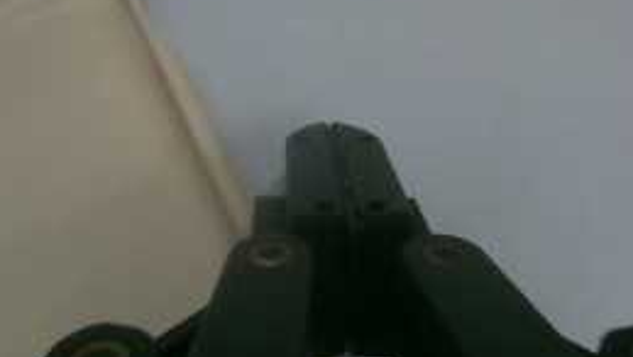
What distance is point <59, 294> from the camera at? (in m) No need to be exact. 0.09 meters
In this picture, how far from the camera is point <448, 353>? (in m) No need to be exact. 0.06 meters
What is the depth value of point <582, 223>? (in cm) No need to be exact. 16 centimeters
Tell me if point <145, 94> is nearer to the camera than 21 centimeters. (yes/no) Yes
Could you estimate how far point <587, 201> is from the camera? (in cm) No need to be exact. 16 centimeters
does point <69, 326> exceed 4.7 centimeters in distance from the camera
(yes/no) Yes
